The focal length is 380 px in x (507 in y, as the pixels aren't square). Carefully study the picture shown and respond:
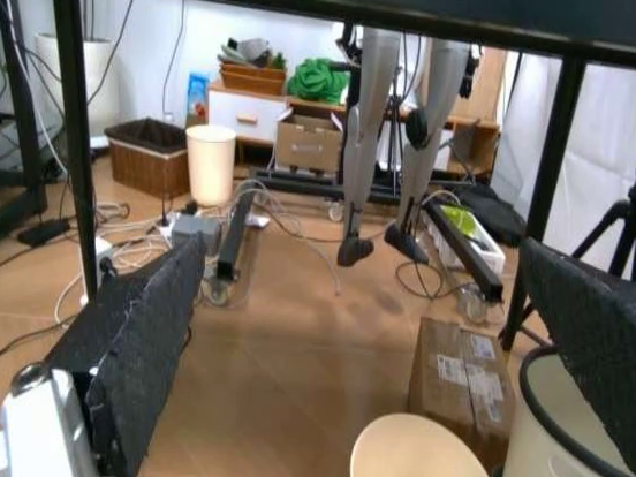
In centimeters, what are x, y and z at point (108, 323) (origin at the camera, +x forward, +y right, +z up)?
(7.7, -4.3, -1.3)

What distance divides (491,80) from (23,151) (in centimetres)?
245.8

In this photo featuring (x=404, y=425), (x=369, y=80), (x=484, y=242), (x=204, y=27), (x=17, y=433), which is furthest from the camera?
(x=204, y=27)

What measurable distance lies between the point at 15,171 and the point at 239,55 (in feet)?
3.932

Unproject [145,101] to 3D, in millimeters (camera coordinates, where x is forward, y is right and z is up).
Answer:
(2559, -1175, 700)

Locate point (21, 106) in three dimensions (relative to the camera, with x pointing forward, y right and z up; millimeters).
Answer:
(1508, -1195, 398)

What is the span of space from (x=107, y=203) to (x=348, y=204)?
4.103ft

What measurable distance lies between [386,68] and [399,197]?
39.81 inches

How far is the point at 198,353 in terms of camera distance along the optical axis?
113.0 cm

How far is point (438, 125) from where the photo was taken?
3.871 feet

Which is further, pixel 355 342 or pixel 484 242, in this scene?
pixel 484 242

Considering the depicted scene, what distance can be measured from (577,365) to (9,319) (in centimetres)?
144.8

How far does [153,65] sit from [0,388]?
6.414 ft

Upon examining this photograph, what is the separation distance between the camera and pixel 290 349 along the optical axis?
3.914ft

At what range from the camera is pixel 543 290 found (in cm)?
10.9

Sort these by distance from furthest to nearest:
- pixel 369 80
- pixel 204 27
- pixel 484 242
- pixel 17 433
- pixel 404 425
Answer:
1. pixel 204 27
2. pixel 484 242
3. pixel 369 80
4. pixel 404 425
5. pixel 17 433

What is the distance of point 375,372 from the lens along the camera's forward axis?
116.0 cm

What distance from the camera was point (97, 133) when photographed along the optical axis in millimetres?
2221

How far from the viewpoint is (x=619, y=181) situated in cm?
146.9

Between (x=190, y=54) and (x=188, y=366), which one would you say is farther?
(x=190, y=54)

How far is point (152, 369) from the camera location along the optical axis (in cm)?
8.8

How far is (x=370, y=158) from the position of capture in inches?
45.06
